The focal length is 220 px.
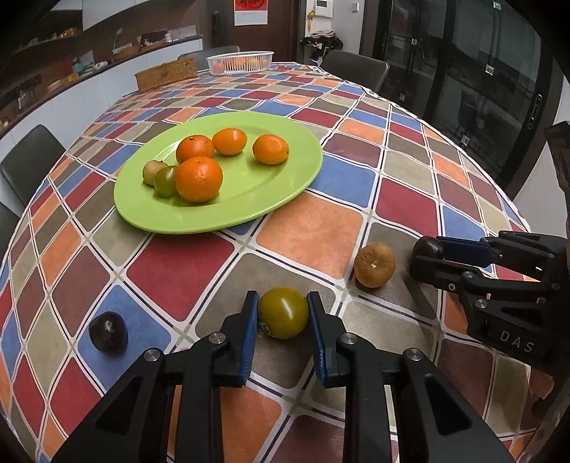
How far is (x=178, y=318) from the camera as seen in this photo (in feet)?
0.391

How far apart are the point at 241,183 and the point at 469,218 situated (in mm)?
254

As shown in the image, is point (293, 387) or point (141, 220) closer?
point (293, 387)

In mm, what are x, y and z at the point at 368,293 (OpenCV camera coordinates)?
(56, 34, 133)

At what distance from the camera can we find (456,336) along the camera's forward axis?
0.109 m

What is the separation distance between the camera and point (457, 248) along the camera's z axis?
0.125 meters

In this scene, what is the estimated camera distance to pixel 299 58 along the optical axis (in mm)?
1633

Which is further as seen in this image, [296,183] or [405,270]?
[296,183]

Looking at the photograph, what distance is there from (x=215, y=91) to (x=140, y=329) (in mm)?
532

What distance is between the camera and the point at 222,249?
0.152 meters

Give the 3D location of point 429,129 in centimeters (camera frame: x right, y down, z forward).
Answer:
(30.8, -23.6, 33.8)

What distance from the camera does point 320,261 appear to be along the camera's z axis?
0.147 m

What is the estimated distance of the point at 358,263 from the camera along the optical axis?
12.8 centimetres

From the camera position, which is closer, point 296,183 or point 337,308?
point 337,308

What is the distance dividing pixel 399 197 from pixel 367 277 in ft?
0.381

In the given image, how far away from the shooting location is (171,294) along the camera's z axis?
129 millimetres

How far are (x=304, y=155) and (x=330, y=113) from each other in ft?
0.643

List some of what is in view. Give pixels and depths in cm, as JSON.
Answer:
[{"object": "yellow-green tomato", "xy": [283, 313], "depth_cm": 10.0}, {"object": "wicker box", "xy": [165, 72], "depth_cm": 56.2}, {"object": "chequered cloth", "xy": [409, 199], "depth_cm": 19.2}, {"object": "brown round fruit", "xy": [374, 265], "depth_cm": 12.0}, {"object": "green plate", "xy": [271, 199], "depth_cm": 15.6}, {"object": "white basket", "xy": [239, 62], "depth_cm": 56.2}]
